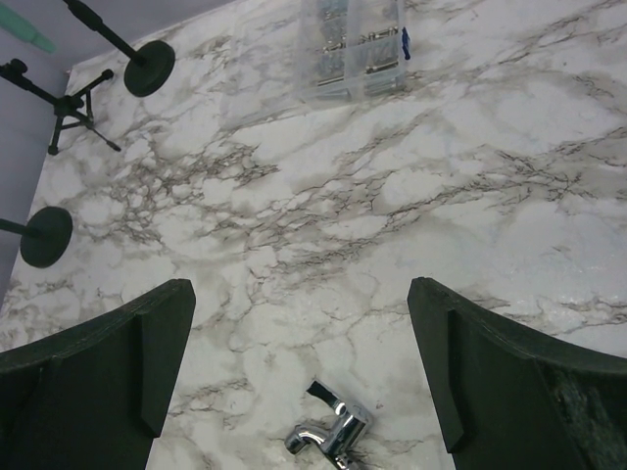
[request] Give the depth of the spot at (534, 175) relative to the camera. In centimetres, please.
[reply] ~36.9 centimetres
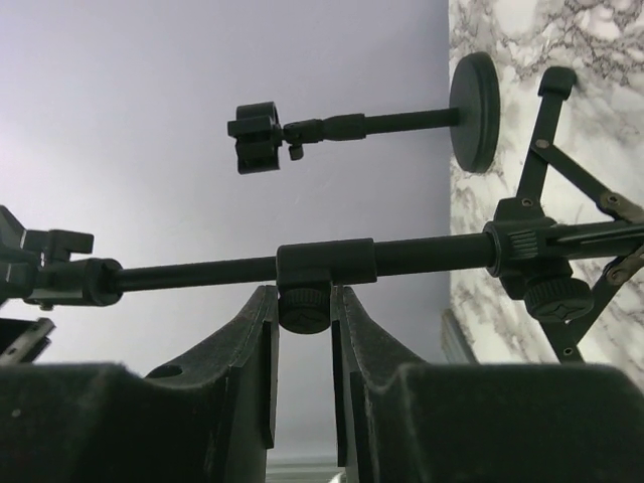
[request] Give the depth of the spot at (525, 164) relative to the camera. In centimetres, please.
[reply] ~18.2 centimetres
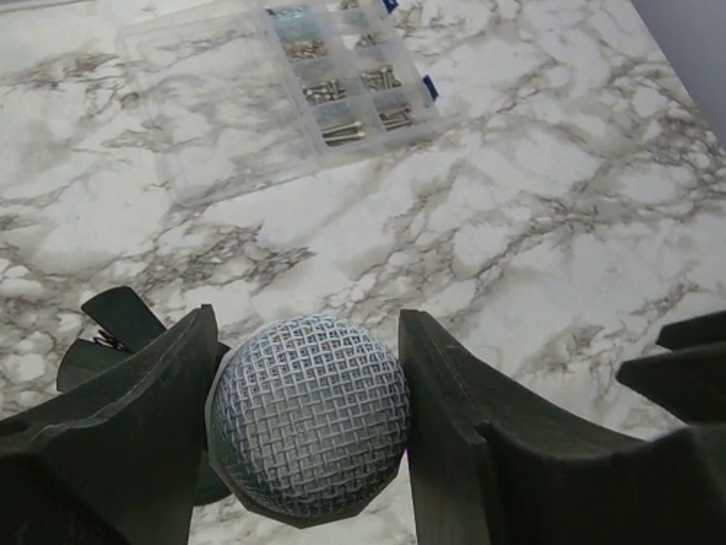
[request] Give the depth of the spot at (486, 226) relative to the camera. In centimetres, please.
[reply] ~59.5 centimetres
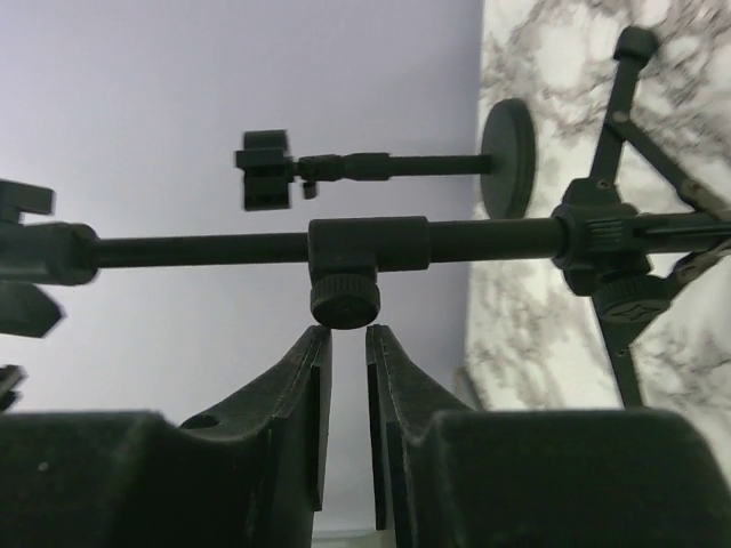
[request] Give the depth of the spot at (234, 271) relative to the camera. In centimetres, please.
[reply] ~59.2 centimetres
